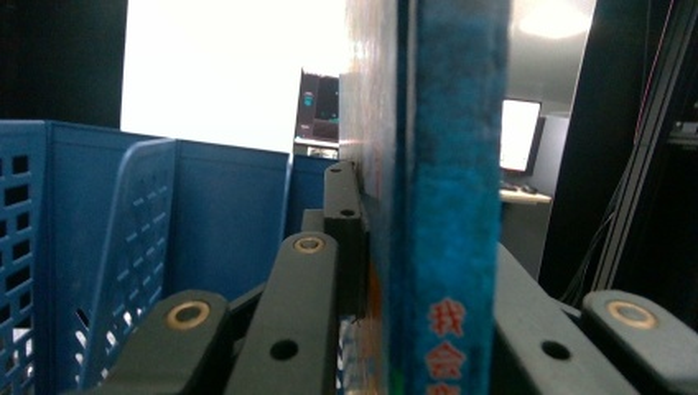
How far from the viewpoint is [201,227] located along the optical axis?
26.4cm

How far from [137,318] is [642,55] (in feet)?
5.50

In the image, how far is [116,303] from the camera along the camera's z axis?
0.610 ft

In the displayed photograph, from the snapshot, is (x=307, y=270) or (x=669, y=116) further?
(x=669, y=116)

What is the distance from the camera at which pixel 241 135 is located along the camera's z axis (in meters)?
1.42

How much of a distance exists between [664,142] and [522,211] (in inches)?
25.92

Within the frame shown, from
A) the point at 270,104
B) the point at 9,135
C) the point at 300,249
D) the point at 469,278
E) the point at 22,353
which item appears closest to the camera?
the point at 469,278

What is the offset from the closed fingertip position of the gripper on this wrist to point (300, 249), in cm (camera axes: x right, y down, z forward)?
(-2.1, 0.9, -3.3)

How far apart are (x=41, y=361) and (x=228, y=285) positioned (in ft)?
0.46

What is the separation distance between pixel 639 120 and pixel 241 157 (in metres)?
1.52

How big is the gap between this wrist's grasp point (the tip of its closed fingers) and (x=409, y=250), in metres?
0.06

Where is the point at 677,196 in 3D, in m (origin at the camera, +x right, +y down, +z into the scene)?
(1.132, -0.004, 1.223)

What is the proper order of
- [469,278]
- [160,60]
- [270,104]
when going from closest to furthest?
[469,278], [160,60], [270,104]

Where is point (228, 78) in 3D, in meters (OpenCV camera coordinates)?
(-0.447, -0.442, 1.316)

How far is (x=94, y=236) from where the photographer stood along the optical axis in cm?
25.4

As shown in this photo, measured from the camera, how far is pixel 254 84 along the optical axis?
4.573ft

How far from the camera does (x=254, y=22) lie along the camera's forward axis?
1.31 meters

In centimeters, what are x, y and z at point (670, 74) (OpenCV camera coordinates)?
(105.3, -40.2, 116.2)

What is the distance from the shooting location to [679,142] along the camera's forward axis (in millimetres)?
1176

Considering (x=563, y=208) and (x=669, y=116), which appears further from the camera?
(x=563, y=208)

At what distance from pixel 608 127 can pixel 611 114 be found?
49 millimetres

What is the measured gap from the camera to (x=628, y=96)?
130.1cm

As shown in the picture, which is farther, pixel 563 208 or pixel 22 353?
pixel 563 208

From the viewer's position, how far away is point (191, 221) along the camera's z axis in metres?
0.26

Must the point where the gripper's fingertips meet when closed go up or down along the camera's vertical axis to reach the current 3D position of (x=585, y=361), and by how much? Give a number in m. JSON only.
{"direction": "down", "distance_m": 0.022}

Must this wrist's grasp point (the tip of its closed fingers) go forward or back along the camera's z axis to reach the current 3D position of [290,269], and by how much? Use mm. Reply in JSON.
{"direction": "back", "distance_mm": 40}

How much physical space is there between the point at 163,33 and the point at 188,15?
10.3cm
